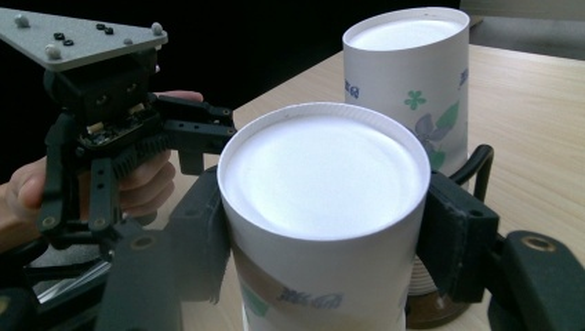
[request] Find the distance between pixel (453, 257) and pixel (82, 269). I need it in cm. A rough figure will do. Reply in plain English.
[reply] The actual distance between pixel (453, 257) and pixel (82, 269) is close to 147 centimeters.
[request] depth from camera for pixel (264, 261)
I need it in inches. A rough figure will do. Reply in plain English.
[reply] From where the picture was taken, pixel (264, 261) is about 3 inches away.
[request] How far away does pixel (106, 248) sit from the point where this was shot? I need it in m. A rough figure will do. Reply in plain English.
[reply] Pixel (106, 248) is at a depth of 0.15 meters.
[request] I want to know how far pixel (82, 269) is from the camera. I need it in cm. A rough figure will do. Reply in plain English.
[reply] Looking through the camera, pixel (82, 269) is about 119 centimeters away.
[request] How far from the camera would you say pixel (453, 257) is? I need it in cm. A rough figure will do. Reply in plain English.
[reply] Measured from the camera, pixel (453, 257) is 7 centimeters away.
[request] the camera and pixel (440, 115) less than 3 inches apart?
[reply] nope
